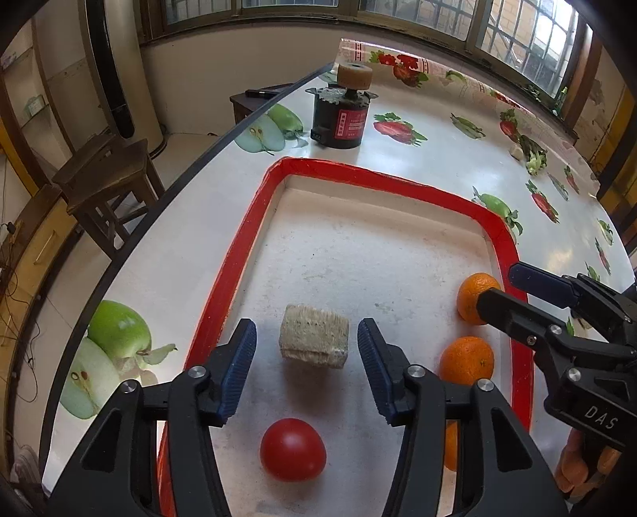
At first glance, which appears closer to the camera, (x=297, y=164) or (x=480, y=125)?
(x=297, y=164)

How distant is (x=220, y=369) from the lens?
0.262 ft

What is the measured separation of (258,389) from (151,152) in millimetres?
1943

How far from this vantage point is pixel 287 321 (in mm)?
116

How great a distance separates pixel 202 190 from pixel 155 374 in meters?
0.135

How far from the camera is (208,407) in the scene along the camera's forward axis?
0.211 feet

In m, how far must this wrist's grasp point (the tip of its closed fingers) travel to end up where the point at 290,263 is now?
0.048

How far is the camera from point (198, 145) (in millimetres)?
1510

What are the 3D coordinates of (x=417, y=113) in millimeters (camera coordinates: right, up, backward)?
(185, 245, -323)

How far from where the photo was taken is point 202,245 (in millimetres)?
159

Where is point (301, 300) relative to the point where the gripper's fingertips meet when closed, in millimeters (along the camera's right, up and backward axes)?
(-3, 10, -18)

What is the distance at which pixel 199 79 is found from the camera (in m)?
1.152

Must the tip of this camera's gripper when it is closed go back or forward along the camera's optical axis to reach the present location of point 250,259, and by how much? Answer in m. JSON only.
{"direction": "forward", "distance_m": 0.030}

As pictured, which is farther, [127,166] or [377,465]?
[127,166]

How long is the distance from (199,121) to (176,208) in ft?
5.839

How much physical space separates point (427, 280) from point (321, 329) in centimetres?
9.6

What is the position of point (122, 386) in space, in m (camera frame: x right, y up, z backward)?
(-0.066, -0.045, -0.061)

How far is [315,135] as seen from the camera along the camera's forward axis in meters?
0.229

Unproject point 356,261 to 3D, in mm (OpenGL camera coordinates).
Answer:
(34, 0, -165)

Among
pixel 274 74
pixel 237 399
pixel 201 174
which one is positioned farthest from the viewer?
pixel 274 74

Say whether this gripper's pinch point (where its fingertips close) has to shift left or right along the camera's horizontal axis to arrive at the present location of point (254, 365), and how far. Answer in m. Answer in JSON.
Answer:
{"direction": "left", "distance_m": 0.028}

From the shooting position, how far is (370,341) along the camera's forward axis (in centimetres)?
9.9

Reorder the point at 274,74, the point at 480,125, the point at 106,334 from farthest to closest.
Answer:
the point at 274,74 > the point at 480,125 > the point at 106,334

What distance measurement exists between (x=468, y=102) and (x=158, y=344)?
63.1cm

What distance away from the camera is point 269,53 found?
96.2cm

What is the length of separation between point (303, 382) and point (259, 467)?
2.26 inches

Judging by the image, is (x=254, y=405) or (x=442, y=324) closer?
(x=254, y=405)
